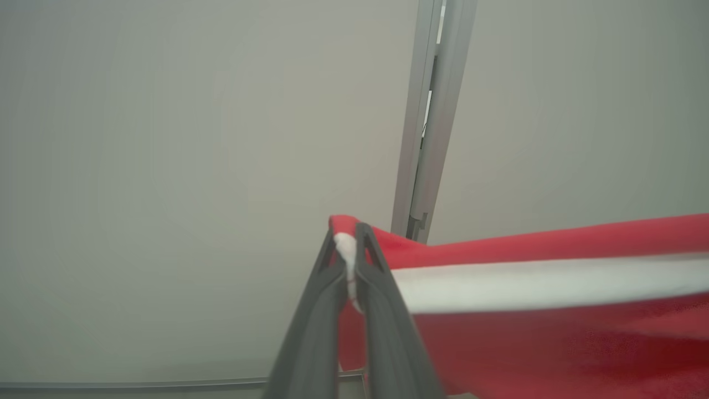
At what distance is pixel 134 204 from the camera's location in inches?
15.62

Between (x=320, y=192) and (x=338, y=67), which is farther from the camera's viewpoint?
(x=320, y=192)

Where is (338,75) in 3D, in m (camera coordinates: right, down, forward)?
(-0.022, -0.180, 0.363)

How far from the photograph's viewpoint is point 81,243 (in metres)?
0.41

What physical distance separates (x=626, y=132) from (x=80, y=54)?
84.2cm

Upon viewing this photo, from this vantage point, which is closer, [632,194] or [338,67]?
[338,67]

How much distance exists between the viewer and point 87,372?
528mm

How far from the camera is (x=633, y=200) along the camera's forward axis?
0.54 m

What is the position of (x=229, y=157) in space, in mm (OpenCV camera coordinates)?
(-180, -75, 388)

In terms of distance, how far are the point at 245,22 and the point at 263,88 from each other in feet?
0.25

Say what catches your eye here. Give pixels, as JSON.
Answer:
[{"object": "garment", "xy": [554, 332]}]

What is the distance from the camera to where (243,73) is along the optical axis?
345mm

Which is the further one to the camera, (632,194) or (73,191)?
(632,194)

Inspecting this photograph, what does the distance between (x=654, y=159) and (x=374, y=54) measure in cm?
59.2

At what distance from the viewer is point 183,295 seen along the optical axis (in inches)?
18.92

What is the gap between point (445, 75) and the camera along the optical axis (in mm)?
391

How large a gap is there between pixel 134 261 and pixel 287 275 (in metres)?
0.25

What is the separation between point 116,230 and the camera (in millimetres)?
410
